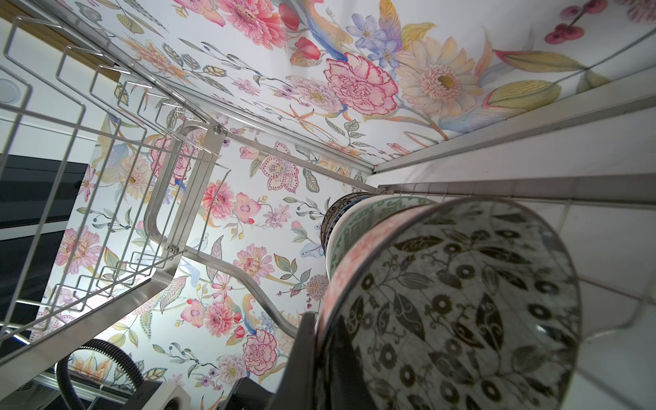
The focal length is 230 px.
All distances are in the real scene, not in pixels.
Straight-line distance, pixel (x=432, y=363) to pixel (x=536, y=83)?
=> 0.255 m
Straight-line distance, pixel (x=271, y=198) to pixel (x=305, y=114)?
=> 0.339 m
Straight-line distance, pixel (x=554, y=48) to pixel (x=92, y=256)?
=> 1.206 m
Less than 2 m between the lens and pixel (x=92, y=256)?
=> yes
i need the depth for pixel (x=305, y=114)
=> 0.611 m
